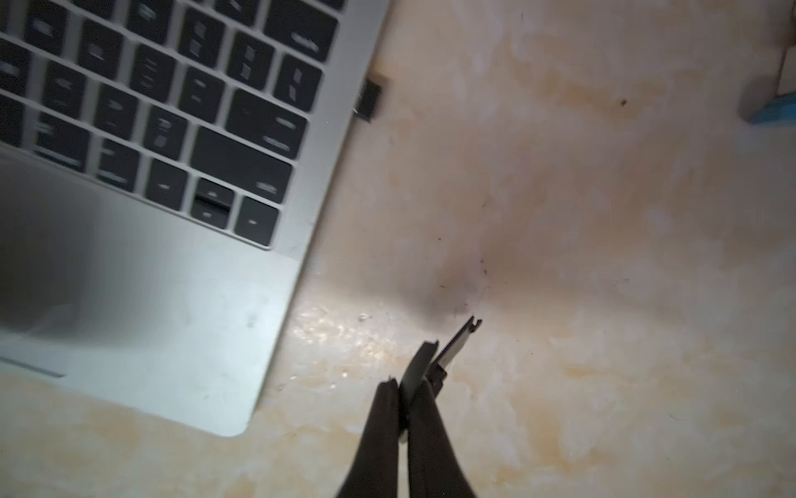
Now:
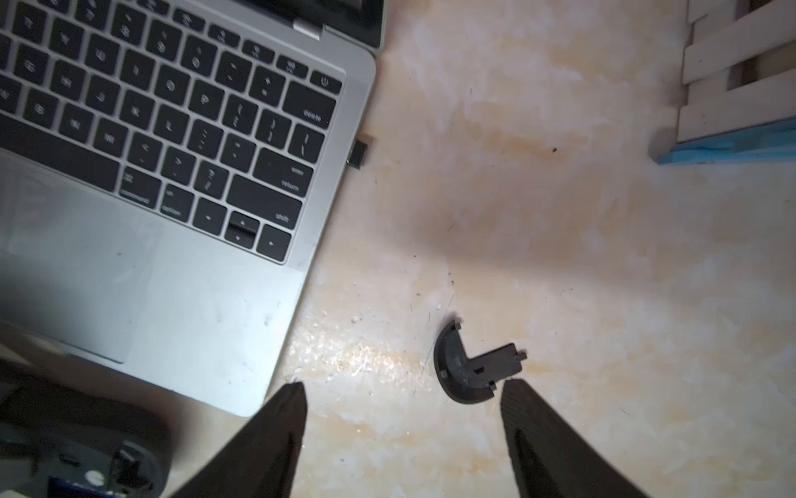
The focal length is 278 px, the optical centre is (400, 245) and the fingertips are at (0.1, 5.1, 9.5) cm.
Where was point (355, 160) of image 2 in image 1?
[365, 110]
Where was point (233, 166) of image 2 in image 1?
[195, 114]
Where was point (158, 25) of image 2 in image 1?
out of view
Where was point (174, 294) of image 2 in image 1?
[124, 287]
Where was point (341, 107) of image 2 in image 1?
[345, 30]
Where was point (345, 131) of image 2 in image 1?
[351, 67]
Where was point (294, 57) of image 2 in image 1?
out of view
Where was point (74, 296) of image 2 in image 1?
out of view
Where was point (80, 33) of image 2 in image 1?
out of view
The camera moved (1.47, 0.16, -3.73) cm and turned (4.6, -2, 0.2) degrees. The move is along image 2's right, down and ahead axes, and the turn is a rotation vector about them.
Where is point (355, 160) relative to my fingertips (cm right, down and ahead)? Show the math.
Match in image 1: (365, 110)
Lens distortion: small
Without the rotation = (365, 110) rotated by (-4.6, 2, -0.2) degrees = (375, 137)
Disparity in y = 137 - 160 = -23 px
Pixels from centre = 137 - 245 = -108 px
Depth = (focal length * move down - pixels from centre * move ahead) / disparity = (278 * 0.16 - (-108) * (-3.73)) / (-23) = (44.48 - 402.84) / (-23) = -358.36 / (-23) = 15.6 cm
Right of the camera: about -2.5 cm
Down from the camera: about -4.4 cm
Offset = (right, down, depth) - fingertips = (-2.5, -4.4, 15.6) - (0.1, 5.1, 9.5) = (-2.6, -9.5, 6.1) cm
Between the fingers? no
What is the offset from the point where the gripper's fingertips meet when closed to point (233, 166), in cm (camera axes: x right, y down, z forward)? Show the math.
Match in image 1: (195, 114)
Lens distortion: small
Without the rotation = (195, 114) rotated by (-4.6, 2, -0.2) degrees = (216, 144)
Disparity in y = 144 - 166 = -22 px
Pixels from centre = 144 - 245 = -101 px
Depth = (focal length * move down - pixels from centre * move ahead) / disparity = (278 * 0.16 - (-101) * (-3.73)) / (-22) = (44.48 - 376.73) / (-22) = -332.25 / (-22) = 15.1 cm
Right of the camera: about -9.1 cm
Down from the camera: about -4.0 cm
Offset = (right, down, depth) - fingertips = (-9.1, -4.0, 15.1) - (0.1, 5.1, 9.5) = (-9.2, -9.1, 5.6) cm
Between the fingers? no
